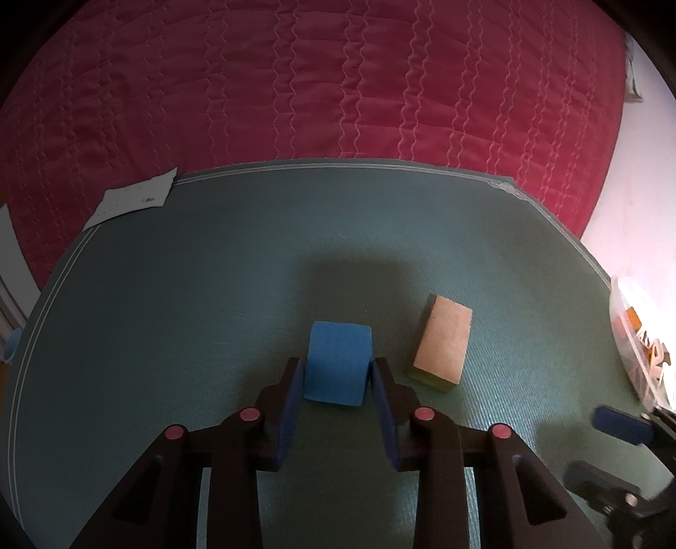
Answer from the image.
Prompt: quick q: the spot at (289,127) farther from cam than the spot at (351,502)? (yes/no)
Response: Yes

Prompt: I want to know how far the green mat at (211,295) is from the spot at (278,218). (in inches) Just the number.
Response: 4.2

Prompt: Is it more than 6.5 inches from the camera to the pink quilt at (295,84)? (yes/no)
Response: Yes

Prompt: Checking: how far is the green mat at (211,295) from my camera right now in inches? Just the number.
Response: 6.6

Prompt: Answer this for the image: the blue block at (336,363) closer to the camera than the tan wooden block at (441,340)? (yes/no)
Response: Yes

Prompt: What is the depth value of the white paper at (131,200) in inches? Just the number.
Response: 10.1

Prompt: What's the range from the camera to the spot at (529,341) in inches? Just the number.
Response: 6.3

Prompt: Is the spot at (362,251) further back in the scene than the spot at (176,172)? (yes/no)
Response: No

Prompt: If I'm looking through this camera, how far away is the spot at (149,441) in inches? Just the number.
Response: 3.8

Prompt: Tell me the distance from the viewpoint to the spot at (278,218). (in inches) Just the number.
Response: 9.4

